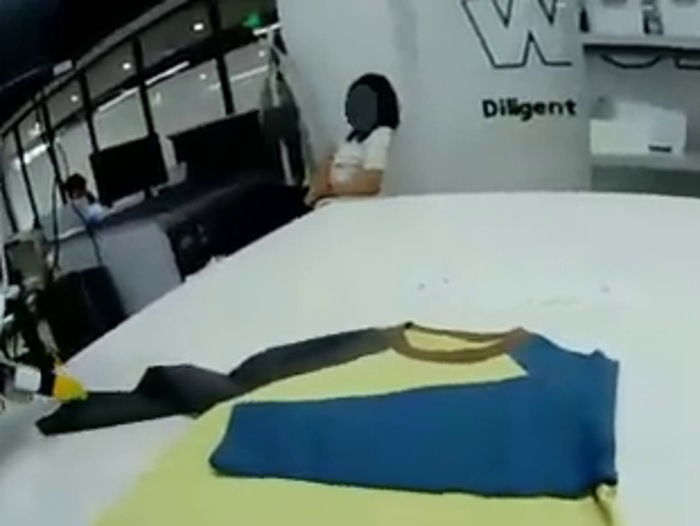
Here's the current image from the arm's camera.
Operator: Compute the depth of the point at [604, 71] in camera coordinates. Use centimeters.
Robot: About 218.3cm.
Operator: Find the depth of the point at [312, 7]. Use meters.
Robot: Maybe 2.507m.
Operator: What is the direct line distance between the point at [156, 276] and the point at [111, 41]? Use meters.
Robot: Around 2.986m, point to point.
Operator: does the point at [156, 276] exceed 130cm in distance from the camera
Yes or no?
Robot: yes
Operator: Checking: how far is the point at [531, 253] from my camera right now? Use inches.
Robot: 26.2in from the camera.
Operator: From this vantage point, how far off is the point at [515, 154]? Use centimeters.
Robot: I'd say 256.6cm.
